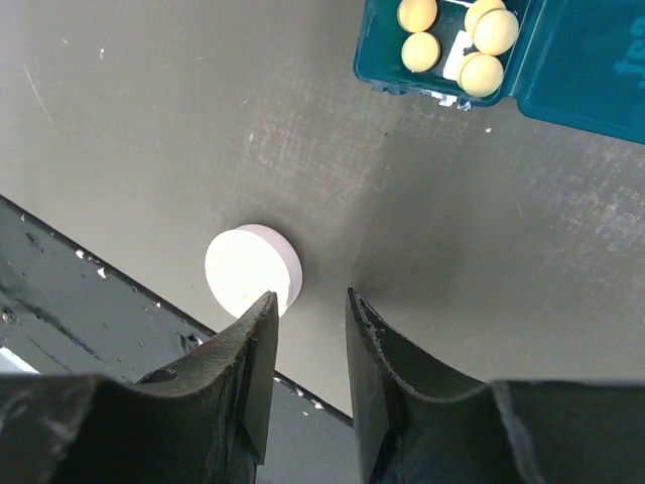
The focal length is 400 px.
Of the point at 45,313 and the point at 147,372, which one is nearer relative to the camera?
the point at 147,372

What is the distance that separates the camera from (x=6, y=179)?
218mm

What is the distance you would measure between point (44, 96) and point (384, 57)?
0.168 meters

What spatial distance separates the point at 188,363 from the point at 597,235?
0.377 ft

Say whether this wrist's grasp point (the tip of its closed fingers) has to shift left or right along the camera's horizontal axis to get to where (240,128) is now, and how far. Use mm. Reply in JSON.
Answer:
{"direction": "left", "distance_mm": 27}

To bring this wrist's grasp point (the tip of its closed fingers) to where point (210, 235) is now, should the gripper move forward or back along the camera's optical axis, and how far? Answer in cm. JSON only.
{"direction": "forward", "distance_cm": 2.3}

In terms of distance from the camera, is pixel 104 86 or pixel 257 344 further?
pixel 104 86

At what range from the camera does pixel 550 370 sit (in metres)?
0.131

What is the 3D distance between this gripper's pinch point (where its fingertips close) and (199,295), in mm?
67

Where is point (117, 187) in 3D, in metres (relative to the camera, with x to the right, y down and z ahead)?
(-0.097, -0.027, 0.185)

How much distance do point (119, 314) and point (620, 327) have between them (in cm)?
22.3

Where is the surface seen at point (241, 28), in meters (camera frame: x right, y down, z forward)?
(-0.028, -0.074, 0.134)

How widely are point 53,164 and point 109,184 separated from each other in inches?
1.52

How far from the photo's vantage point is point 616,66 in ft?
0.262

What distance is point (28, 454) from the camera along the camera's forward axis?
2.9 centimetres

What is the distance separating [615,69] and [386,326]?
0.253 feet

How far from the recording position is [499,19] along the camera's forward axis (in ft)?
0.301

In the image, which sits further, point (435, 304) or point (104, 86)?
point (104, 86)

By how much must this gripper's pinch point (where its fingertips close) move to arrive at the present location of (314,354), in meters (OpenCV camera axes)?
(0.000, 0.027, 0.022)

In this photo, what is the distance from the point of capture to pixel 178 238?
7.08 inches

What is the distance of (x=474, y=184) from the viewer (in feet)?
0.399

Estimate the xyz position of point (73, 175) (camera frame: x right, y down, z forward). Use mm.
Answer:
(-124, -35, 195)

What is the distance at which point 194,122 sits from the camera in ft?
0.509

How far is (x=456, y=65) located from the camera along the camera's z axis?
0.109m

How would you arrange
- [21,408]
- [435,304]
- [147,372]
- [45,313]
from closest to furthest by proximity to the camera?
[21,408] → [435,304] → [147,372] → [45,313]

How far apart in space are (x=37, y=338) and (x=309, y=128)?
0.234 meters

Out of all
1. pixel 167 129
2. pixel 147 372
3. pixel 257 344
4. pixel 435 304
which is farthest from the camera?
pixel 147 372
